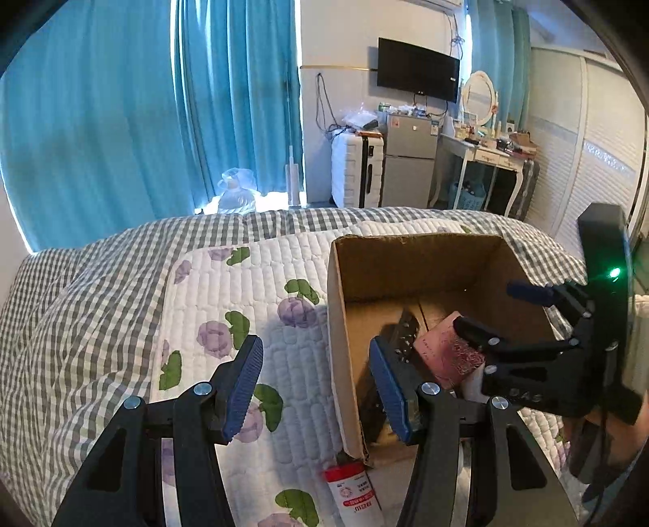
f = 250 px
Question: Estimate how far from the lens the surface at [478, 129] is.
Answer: 1.46 m.

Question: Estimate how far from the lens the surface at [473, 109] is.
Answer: 1.42 m.

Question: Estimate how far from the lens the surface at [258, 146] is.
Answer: 1.76 m.

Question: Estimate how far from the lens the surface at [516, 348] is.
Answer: 0.12 m.

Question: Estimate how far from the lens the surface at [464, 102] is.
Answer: 1.39 m.

